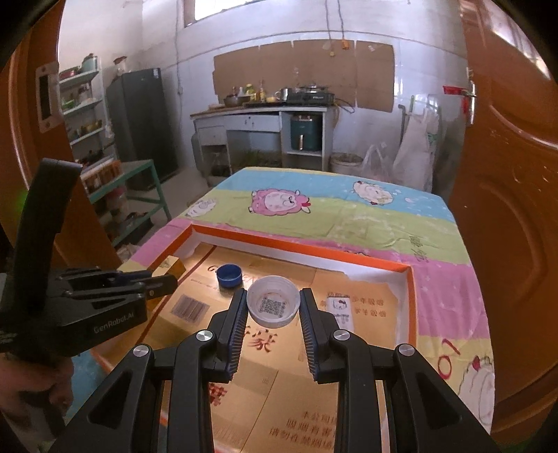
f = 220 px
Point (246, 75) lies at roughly 168.9 cm from the camera.
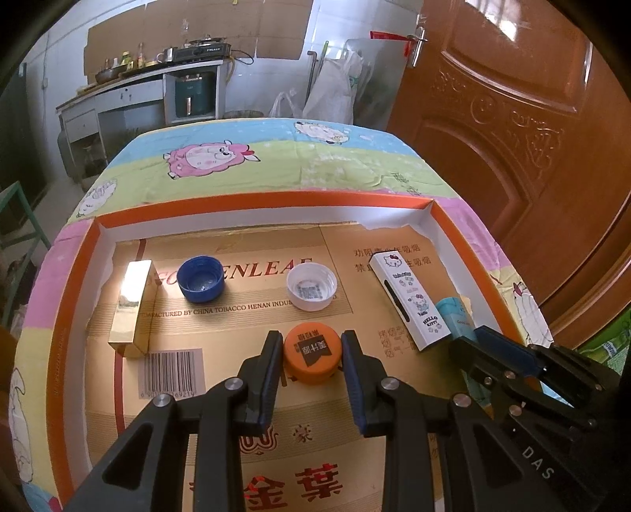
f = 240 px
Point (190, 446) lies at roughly 8.7 cm from the camera.
